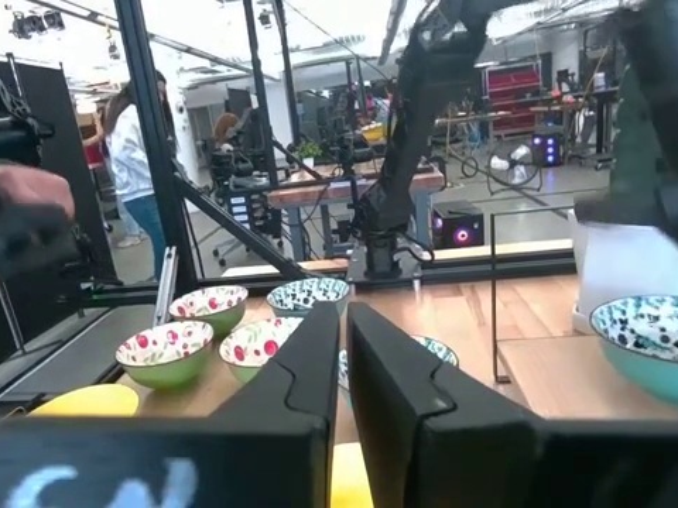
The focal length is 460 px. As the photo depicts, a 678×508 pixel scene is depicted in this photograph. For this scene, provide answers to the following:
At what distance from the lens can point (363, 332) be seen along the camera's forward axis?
0.304 feet

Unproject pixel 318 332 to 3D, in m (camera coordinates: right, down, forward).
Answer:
(-0.004, 0.015, 0.087)

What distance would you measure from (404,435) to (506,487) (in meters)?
0.027

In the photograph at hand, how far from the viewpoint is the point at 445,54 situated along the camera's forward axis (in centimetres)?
51.9

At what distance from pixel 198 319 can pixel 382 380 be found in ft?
1.976

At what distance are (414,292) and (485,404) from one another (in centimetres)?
70.6

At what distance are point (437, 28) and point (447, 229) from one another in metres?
2.285

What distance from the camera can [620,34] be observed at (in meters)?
0.358

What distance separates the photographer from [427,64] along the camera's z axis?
1.737ft

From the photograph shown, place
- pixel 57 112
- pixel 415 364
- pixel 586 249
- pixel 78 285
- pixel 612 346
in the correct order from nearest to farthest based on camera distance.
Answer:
pixel 415 364
pixel 612 346
pixel 586 249
pixel 78 285
pixel 57 112

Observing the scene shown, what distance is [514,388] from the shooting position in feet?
1.382

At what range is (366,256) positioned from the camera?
79.4 cm

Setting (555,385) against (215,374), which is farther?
(215,374)

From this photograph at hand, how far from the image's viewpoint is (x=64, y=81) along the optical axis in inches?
111.68

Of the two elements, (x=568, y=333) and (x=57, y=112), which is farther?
(x=57, y=112)

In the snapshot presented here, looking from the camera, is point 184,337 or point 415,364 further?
point 184,337

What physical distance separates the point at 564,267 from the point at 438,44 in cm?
43.8

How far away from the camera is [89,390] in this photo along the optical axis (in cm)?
47.0

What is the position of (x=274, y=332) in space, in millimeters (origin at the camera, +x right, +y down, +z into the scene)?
(-82, 99, 583)

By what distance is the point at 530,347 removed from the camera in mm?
469

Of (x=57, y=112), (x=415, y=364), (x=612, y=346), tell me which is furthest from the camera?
(x=57, y=112)

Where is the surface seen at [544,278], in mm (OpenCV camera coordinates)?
(319, 39, 753)

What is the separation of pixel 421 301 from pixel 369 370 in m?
0.651
